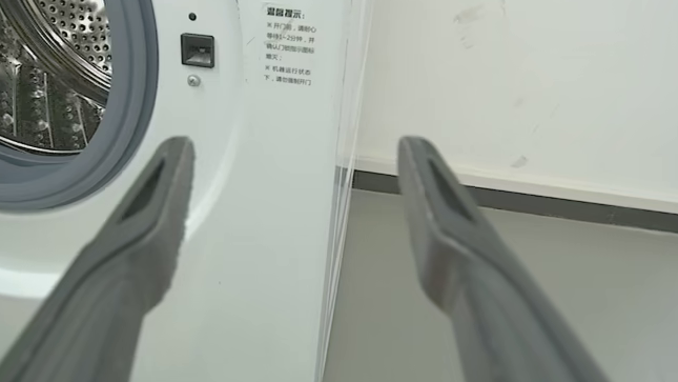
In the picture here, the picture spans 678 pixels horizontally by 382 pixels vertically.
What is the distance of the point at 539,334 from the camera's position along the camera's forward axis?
0.07m

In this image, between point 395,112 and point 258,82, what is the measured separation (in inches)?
27.03

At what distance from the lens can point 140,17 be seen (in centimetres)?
32.3

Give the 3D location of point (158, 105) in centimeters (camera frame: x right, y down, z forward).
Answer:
(-13.2, -6.2, 36.2)

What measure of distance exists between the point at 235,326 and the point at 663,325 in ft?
2.32

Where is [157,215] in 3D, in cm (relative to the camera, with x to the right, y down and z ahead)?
(-3.1, 0.4, 8.8)

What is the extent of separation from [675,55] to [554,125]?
21.2cm

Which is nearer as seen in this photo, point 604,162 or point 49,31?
point 49,31

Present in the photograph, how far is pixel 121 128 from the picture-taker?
0.37 metres

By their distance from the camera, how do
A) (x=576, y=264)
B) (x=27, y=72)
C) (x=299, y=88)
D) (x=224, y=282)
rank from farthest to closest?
(x=576, y=264) > (x=27, y=72) > (x=224, y=282) > (x=299, y=88)

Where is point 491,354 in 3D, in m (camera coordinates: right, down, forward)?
(0.020, 0.022, 0.076)

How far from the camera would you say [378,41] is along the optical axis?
2.982ft

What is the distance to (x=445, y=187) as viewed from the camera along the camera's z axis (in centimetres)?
9.9

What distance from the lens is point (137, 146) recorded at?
385mm

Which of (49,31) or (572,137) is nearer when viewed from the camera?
(49,31)

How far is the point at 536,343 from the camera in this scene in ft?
0.24

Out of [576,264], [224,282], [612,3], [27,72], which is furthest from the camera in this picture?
[576,264]

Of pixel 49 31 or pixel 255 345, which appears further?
pixel 49 31

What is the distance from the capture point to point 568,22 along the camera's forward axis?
33.53 inches

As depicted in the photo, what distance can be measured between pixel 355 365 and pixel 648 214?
0.65m

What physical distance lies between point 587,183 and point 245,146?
842 millimetres

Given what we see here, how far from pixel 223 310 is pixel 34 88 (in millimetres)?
511

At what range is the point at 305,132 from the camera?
1.104 ft
